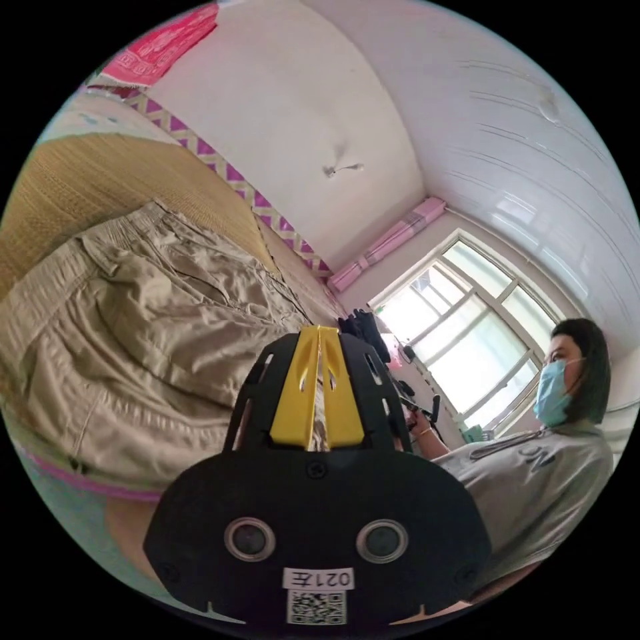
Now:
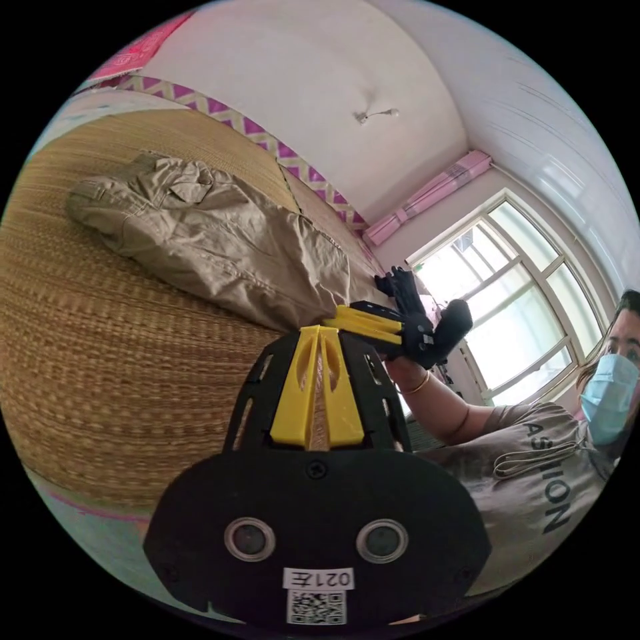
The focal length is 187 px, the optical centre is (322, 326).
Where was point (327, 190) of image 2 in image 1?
[295, 239]
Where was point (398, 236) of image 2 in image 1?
[360, 282]
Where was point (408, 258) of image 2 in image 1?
[370, 301]
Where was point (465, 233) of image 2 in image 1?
[422, 274]
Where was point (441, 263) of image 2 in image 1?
[400, 303]
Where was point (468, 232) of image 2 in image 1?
[425, 273]
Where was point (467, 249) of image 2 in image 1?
[424, 288]
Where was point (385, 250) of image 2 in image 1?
[348, 295]
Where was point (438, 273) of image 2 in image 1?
[398, 313]
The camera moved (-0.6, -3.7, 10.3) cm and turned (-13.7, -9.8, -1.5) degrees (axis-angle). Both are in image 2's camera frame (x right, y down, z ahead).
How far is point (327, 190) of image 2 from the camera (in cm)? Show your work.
Match in image 1: (295, 239)
Lens distortion: too large to triangulate
Depth by eye ≈ 255.5 cm
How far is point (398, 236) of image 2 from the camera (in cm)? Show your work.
Match in image 1: (360, 282)
Lens distortion: too large to triangulate
Depth by eye ≈ 301.3 cm
